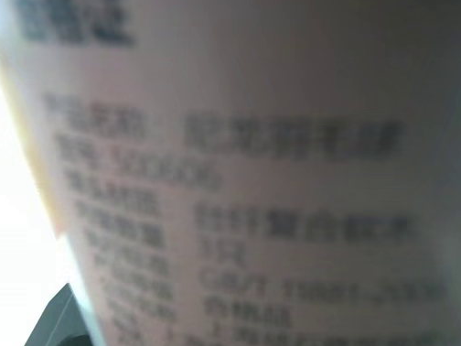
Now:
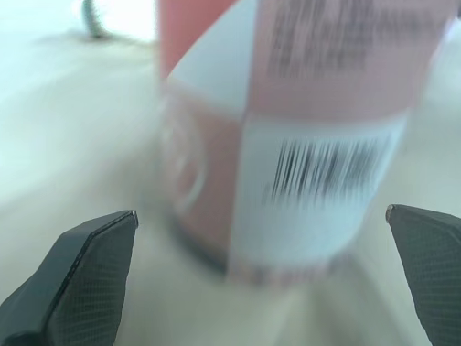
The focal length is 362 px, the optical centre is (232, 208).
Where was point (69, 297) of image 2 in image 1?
on the gripper
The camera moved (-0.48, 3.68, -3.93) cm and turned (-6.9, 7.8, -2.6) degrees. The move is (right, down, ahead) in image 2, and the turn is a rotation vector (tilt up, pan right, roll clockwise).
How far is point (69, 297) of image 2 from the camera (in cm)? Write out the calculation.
In image 1: it moves with the camera, so can't triangulate
Depth by eye ≈ 6.3 cm
